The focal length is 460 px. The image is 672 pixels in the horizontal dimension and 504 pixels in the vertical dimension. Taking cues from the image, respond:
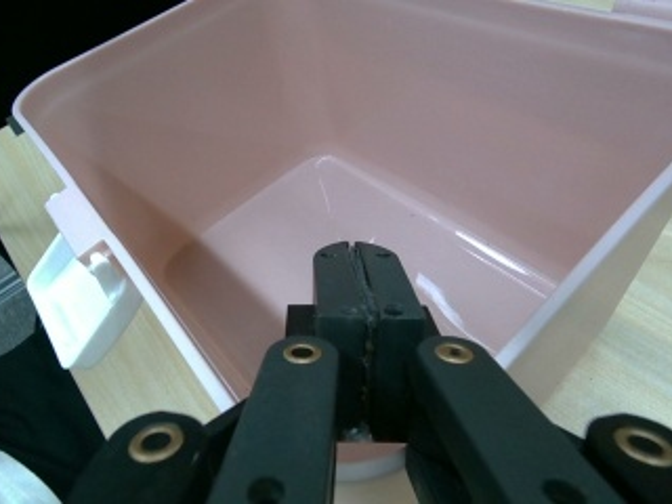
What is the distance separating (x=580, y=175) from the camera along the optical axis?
0.18 metres

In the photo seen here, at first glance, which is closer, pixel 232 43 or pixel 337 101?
pixel 232 43

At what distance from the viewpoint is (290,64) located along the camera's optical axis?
263 millimetres

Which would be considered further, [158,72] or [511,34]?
[158,72]

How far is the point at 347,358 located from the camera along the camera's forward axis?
82 mm

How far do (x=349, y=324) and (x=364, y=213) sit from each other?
20.2 centimetres

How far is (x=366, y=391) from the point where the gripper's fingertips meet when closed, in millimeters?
34

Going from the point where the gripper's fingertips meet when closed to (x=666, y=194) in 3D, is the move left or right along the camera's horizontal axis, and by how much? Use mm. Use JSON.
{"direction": "right", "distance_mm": 60}

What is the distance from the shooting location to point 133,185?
23.9 cm

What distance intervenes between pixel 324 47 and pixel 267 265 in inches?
4.99

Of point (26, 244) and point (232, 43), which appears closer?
point (232, 43)

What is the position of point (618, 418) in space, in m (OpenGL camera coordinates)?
(0.038, -0.022, -0.063)

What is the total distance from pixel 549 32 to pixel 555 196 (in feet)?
0.23

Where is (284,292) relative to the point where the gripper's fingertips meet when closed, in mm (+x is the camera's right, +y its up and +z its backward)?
(-32, -14, -140)

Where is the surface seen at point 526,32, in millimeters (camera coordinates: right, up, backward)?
(67, 78, -165)

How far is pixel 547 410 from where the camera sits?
0.20m

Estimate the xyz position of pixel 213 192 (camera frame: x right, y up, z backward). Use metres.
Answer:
(-0.076, 0.037, -0.279)

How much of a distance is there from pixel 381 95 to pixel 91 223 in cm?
17.7

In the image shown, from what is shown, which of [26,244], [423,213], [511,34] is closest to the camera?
[511,34]

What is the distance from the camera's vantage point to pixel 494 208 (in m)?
0.23

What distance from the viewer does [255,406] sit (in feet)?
0.20

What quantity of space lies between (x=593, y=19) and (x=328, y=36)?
135 mm

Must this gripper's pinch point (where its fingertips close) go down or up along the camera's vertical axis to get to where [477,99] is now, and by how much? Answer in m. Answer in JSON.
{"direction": "up", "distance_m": 0.074}

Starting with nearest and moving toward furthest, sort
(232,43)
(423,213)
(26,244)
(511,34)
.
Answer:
1. (511,34)
2. (232,43)
3. (423,213)
4. (26,244)

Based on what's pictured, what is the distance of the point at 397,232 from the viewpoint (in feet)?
0.88

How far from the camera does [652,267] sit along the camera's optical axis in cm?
23.1

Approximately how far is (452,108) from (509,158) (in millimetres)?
35
